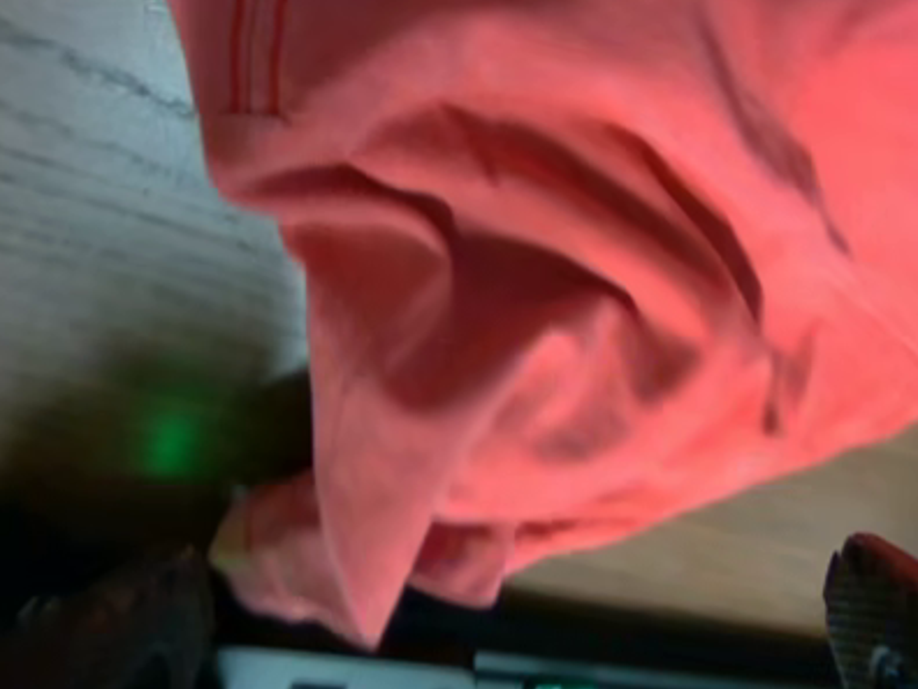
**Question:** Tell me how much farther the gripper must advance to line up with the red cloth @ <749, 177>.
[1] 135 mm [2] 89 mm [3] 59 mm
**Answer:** [2] 89 mm

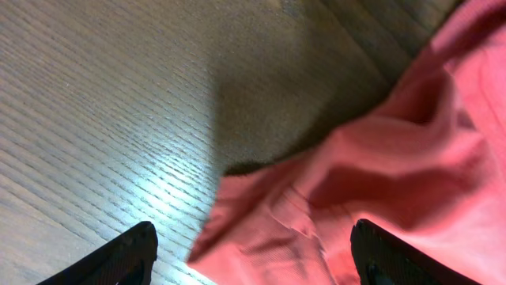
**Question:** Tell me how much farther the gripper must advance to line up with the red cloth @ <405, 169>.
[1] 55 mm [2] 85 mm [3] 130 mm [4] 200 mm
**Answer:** [1] 55 mm

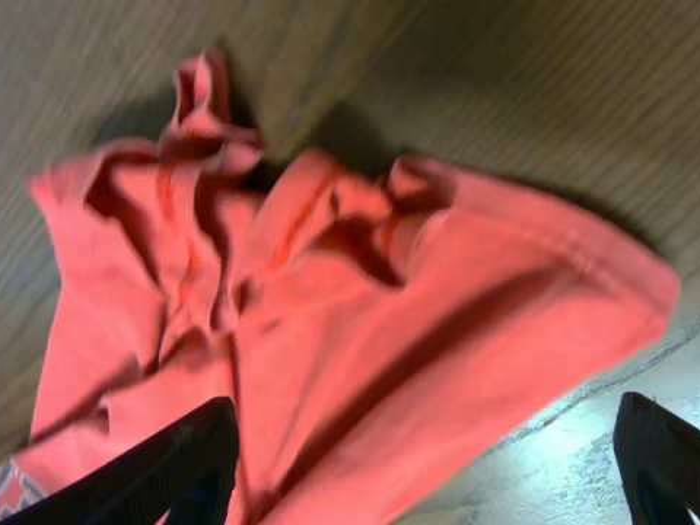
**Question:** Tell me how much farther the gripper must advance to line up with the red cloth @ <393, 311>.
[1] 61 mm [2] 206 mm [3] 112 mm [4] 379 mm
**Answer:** [3] 112 mm

